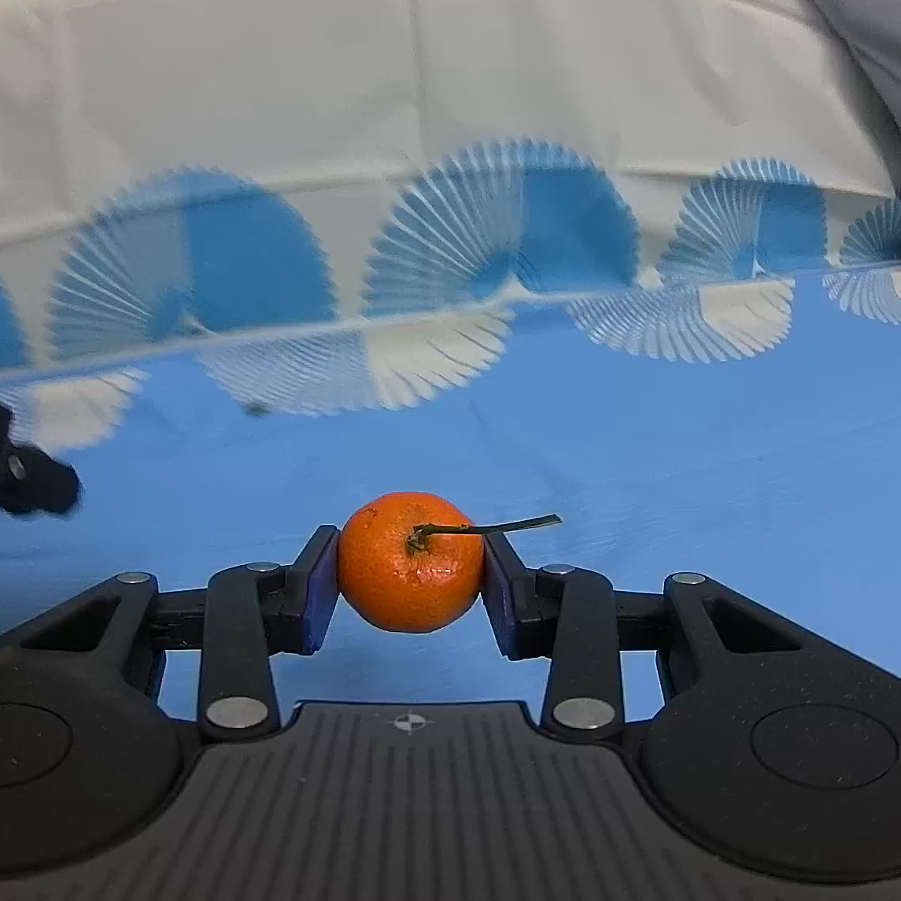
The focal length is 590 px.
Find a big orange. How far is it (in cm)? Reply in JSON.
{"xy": [402, 579], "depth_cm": 11.8}
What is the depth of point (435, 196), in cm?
48.7
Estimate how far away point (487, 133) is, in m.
0.47
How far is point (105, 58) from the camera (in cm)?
39.4
